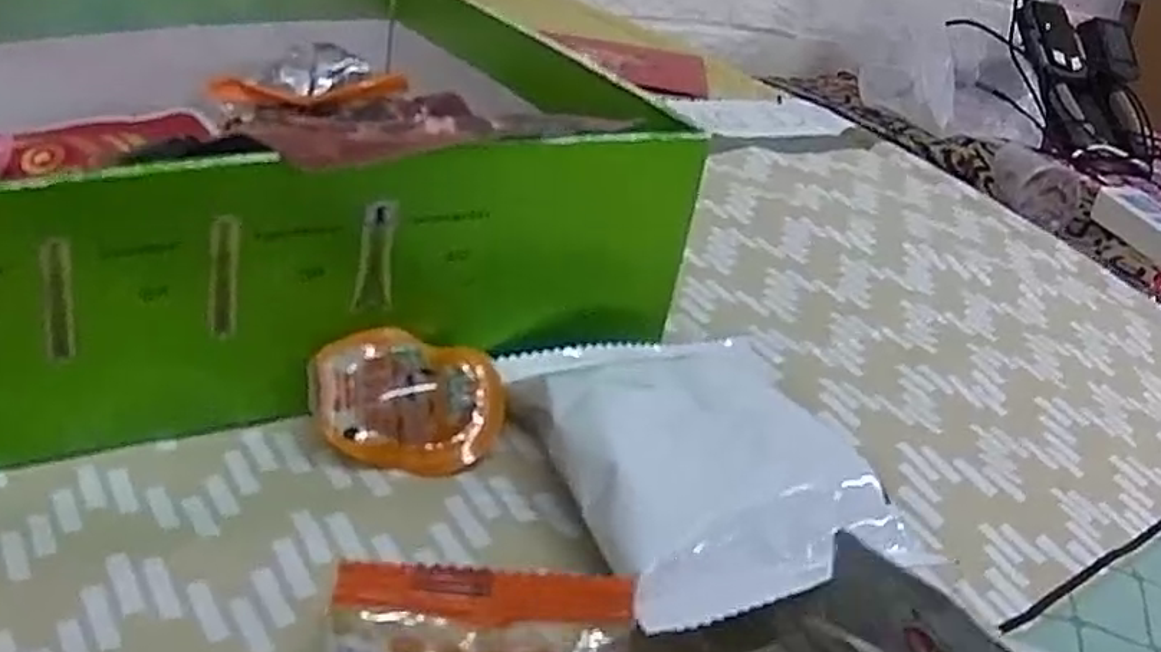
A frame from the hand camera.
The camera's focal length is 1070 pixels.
> If your gaze crosses the photo side to side and lands on the white pouch earlier than the small orange packet @ (408,398), which edge is it heading toward, right or left?
left
> Should a centred tool travel away from or towards the right side of the frame to grab the open green box @ (99,335)?
away from
> If crop_x is updated from the white pouch's center x to the small orange packet @ (408,398)'s center x, does the crop move toward the right or left?
left
